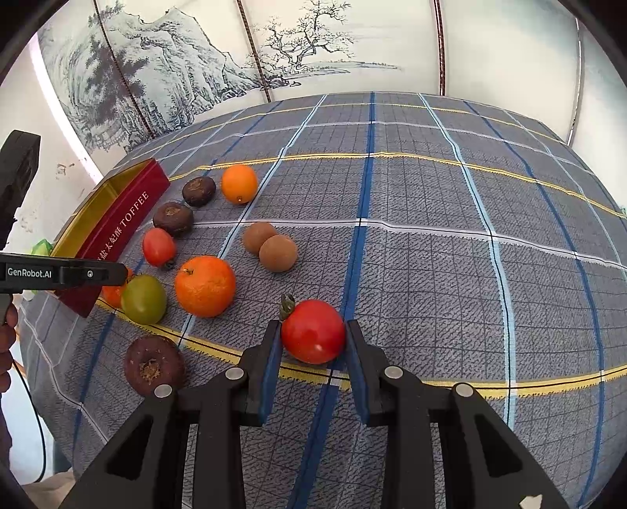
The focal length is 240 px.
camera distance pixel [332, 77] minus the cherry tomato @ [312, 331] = 39 centimetres
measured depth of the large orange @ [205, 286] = 13 centimetres
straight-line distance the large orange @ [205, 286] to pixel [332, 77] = 64 centimetres
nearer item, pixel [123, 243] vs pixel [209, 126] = Pixel [123, 243]
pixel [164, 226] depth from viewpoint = 19 centimetres
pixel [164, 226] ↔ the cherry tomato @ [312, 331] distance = 17 centimetres
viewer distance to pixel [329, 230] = 18 centimetres
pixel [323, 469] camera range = 9 centimetres
